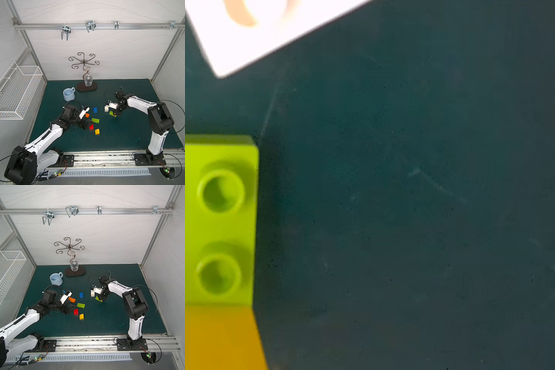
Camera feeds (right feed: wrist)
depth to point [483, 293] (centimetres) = 15
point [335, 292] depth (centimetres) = 13
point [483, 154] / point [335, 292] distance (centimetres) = 4
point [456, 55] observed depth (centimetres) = 13
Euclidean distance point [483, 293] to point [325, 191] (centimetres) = 5
